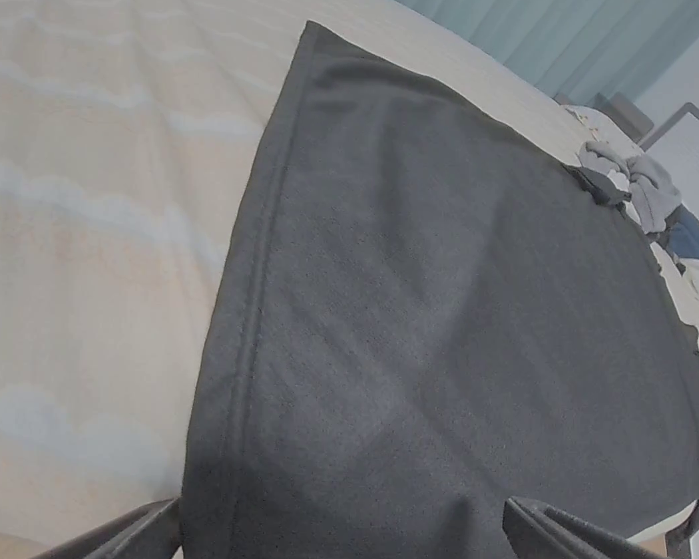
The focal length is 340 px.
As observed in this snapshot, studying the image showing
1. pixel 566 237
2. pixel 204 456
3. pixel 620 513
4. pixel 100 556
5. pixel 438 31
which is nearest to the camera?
pixel 100 556

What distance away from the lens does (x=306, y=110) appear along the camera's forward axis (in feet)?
0.680

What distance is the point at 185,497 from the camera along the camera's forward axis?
0.074 meters

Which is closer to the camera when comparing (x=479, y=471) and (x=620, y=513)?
(x=479, y=471)

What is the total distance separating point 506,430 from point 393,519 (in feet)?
0.209

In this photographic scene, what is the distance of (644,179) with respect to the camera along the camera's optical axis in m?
0.510

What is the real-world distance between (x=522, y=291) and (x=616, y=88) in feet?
6.947

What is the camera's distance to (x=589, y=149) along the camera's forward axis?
618 millimetres

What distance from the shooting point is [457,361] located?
0.132m

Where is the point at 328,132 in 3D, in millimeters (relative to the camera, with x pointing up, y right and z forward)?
(87, -12, 199)

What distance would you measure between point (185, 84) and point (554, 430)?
0.270 metres

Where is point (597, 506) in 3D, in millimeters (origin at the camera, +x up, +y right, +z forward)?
(-112, 132, 132)

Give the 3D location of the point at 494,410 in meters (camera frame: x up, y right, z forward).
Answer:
(-0.052, 0.060, 0.128)

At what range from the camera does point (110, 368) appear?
0.274 ft

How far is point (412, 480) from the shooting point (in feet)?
0.321

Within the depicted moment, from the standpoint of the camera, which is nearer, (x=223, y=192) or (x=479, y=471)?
(x=479, y=471)

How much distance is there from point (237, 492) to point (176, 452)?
0.020 m

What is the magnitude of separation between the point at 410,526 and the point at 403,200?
15.1 centimetres

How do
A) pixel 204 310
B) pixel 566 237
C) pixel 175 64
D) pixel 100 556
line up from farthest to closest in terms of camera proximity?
pixel 566 237, pixel 175 64, pixel 204 310, pixel 100 556

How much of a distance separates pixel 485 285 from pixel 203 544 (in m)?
0.164

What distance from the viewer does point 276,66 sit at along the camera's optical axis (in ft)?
0.798

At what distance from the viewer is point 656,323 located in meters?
0.311

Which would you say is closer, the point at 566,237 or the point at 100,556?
the point at 100,556
